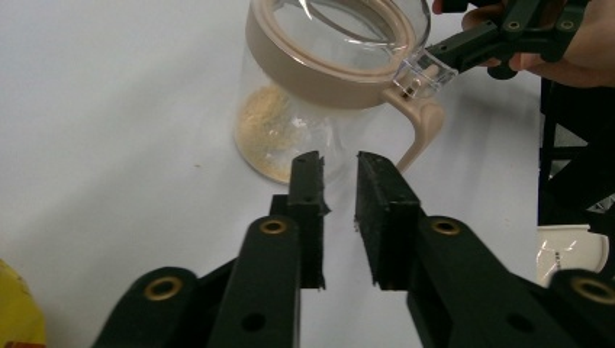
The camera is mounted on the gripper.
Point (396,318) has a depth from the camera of 17.7 centimetres.
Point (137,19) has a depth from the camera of 23.3 centimetres.
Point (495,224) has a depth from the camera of 23.1 centimetres.
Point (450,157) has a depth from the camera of 25.2 centimetres.
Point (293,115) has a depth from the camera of 16.1 centimetres.
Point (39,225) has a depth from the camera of 15.1 centimetres.
